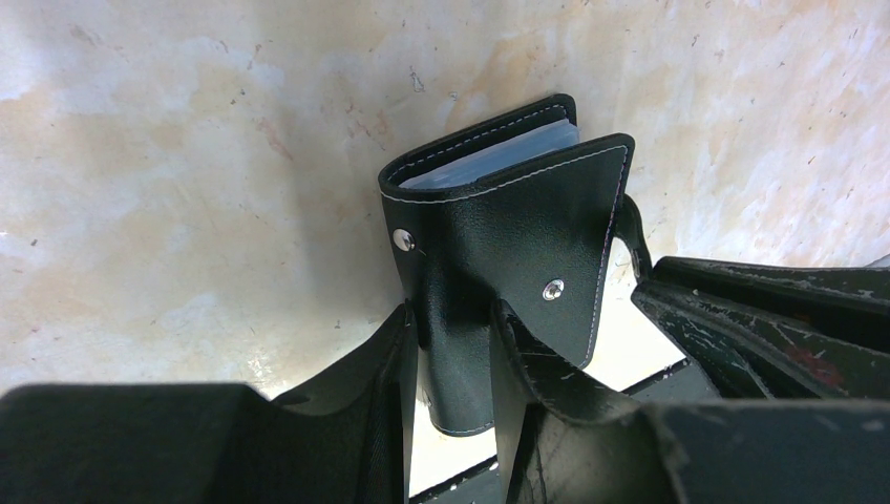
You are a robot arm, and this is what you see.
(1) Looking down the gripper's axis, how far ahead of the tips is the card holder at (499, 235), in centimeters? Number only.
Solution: 0.7
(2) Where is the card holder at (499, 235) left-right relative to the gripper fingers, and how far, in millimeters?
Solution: right: 13
